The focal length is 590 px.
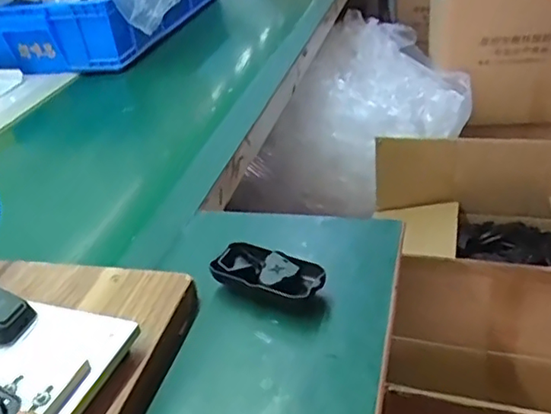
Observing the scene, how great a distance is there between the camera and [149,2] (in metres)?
1.172

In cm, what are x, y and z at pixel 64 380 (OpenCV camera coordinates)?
(-15.4, 12.6, 42.6)

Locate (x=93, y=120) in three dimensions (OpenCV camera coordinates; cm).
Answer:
(-38.8, -18.5, 125.4)

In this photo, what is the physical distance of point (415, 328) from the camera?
3.089 ft

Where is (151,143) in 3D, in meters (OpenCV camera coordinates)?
(-0.285, -0.147, 1.352)

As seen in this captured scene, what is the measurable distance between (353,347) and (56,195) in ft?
3.023

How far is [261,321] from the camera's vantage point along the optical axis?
0.543 m

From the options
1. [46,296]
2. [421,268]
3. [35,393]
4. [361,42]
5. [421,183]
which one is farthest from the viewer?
[361,42]

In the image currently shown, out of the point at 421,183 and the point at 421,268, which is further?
the point at 421,183

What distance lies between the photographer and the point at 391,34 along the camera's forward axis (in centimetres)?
168.4

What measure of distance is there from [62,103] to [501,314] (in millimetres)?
921

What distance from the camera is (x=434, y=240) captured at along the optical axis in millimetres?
1143

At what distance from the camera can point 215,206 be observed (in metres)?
0.773

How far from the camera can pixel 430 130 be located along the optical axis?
1.229 m

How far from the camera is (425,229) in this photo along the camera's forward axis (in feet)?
3.802

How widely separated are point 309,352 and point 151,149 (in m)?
0.934

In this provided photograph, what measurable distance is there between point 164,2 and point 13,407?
102.4 cm

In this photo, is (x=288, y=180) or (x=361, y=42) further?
(x=361, y=42)

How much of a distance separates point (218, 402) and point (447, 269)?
19.26 inches

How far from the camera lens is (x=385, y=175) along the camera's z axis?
4.040ft

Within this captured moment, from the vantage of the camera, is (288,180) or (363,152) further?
(288,180)

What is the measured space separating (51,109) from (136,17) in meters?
0.256

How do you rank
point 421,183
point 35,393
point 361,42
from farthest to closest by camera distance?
point 361,42, point 421,183, point 35,393
